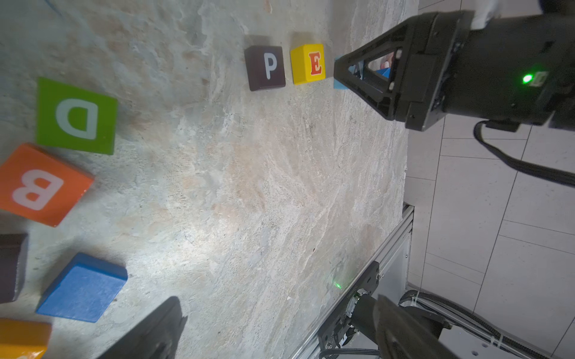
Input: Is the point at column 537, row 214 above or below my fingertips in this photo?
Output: above
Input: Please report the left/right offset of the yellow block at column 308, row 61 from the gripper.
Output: 2.7 centimeters to the right
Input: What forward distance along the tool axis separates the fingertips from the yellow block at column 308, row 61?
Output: 14.9 centimeters
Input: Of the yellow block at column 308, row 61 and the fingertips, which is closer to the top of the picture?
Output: the yellow block at column 308, row 61
